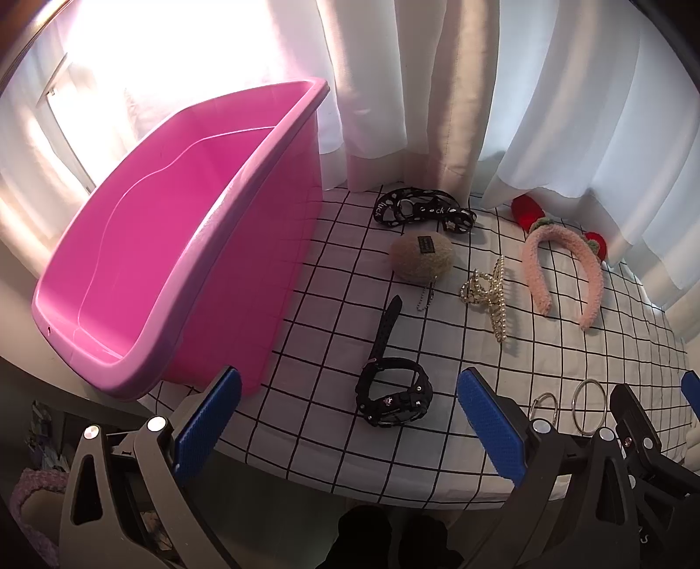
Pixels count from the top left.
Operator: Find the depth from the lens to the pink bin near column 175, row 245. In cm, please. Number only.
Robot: 33.4
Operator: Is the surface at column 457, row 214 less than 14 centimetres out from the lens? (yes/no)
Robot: no
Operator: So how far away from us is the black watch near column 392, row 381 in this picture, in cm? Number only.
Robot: 25.1
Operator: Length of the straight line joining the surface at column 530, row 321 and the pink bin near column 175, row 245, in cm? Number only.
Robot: 49.3
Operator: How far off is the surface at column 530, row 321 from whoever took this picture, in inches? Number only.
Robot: 10.6
